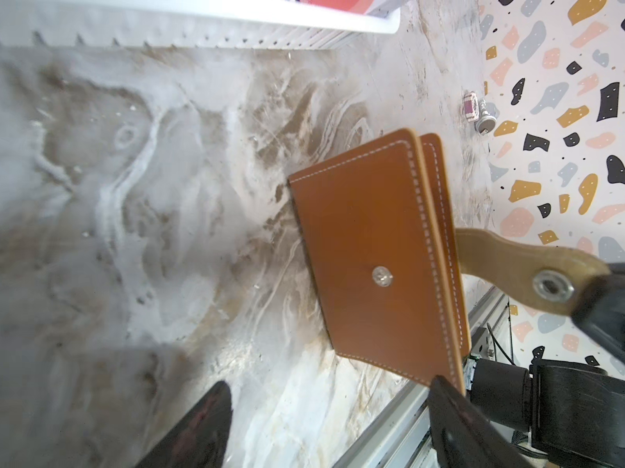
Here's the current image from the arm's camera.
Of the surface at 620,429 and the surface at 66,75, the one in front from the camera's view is the surface at 66,75.
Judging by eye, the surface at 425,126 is 0.279 m from the camera.
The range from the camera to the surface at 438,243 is 0.095 m.
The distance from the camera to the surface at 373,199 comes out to 0.108 m.
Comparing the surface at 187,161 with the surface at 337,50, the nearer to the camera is the surface at 187,161.
